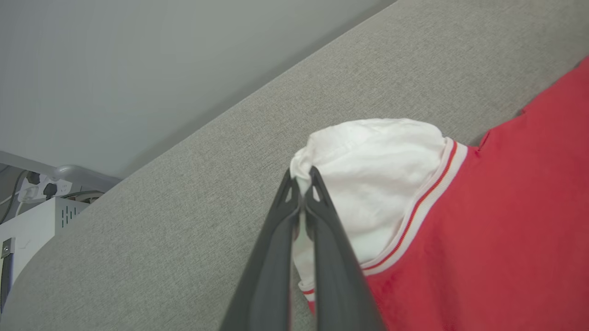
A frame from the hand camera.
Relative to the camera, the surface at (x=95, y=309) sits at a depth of 7.7 in.
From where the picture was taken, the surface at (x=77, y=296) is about 8.1 in away.
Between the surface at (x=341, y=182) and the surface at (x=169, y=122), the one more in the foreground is the surface at (x=341, y=182).
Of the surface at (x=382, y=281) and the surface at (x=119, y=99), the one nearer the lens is the surface at (x=382, y=281).
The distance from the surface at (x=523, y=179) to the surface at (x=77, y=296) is 16.3 in.
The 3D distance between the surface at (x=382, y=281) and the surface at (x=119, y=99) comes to 18.3 in.
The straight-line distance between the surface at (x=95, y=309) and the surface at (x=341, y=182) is 10.1 in.
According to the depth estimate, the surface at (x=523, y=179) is 6.7 in from the camera.
